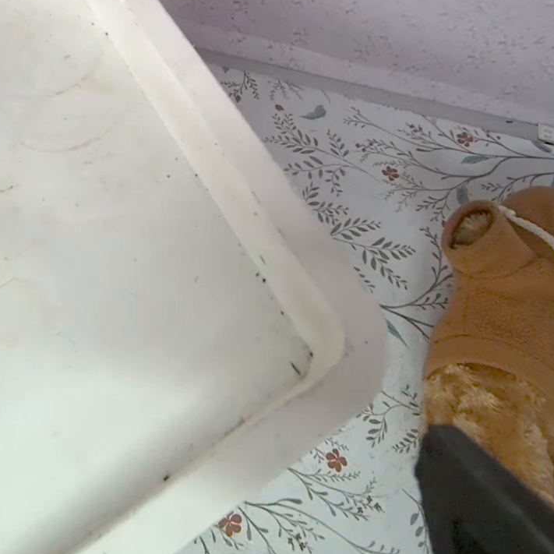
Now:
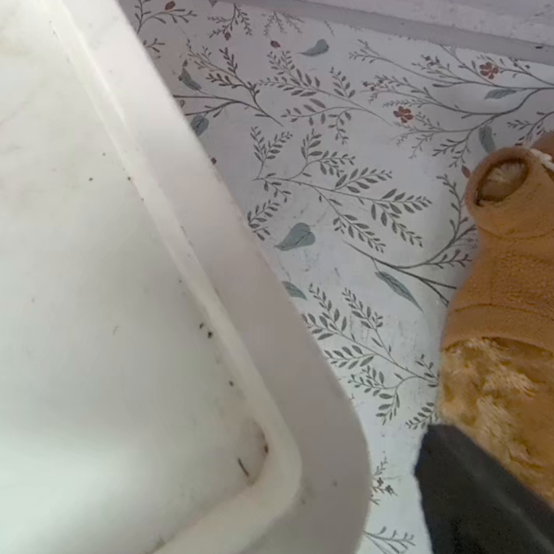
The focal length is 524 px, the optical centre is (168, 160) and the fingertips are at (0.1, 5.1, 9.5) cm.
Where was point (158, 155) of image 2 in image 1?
[236, 151]
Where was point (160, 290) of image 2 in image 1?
[225, 251]
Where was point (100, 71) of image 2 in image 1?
[185, 94]
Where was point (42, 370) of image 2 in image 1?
[145, 308]
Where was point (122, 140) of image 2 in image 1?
[196, 146]
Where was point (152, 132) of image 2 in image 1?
[230, 136]
